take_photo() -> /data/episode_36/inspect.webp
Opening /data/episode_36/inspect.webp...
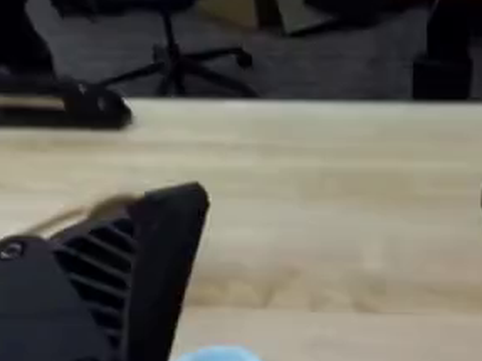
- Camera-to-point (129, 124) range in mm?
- Around 715 millimetres
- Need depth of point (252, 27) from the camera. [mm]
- Around 3187 millimetres
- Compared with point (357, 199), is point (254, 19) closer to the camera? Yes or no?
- No
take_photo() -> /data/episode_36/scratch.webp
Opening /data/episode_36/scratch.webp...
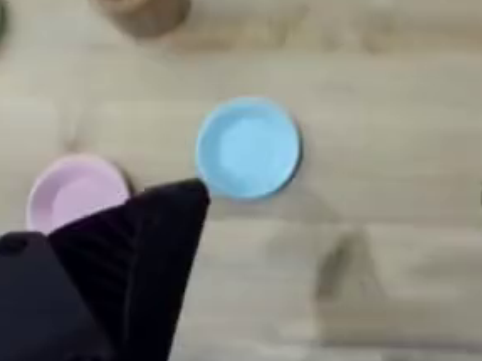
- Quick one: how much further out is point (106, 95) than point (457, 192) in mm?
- Around 74 millimetres
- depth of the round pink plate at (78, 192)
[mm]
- Around 495 millimetres
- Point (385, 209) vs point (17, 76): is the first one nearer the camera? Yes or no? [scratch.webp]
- Yes
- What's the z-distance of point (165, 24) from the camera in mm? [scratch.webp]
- Around 497 millimetres
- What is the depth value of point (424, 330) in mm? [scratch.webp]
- Around 428 millimetres
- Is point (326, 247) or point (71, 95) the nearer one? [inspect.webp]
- Point (326, 247)
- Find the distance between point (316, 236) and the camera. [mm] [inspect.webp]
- Around 526 millimetres
